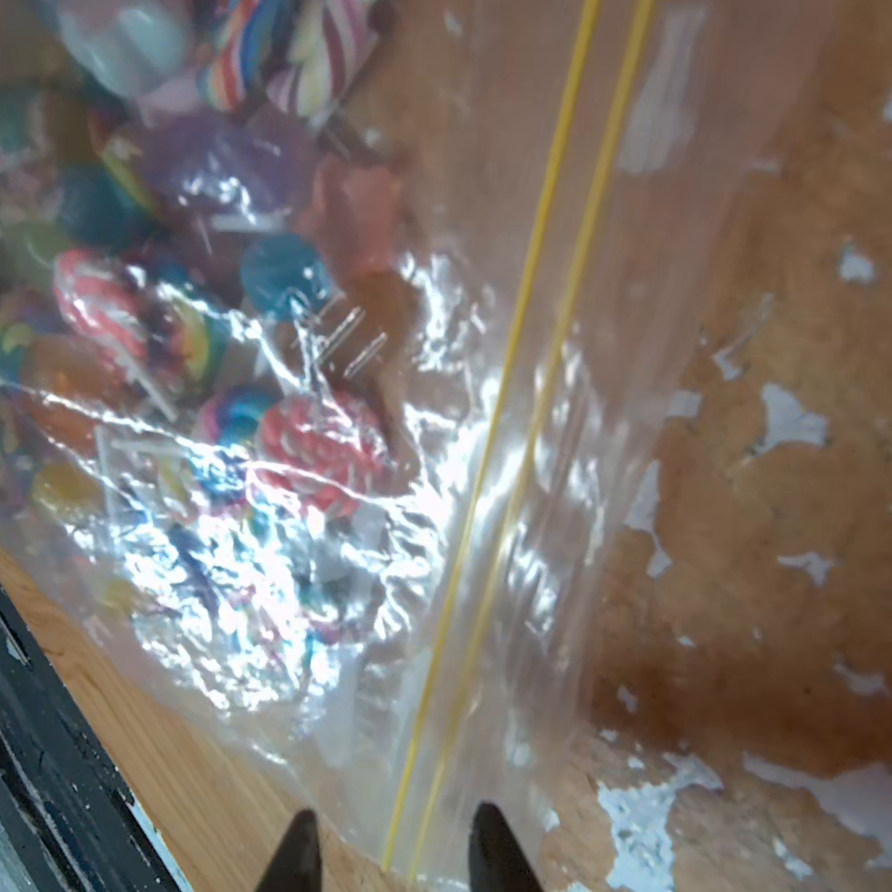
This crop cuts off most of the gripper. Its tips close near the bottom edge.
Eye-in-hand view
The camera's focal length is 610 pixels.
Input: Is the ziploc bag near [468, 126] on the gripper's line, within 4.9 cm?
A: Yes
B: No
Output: B
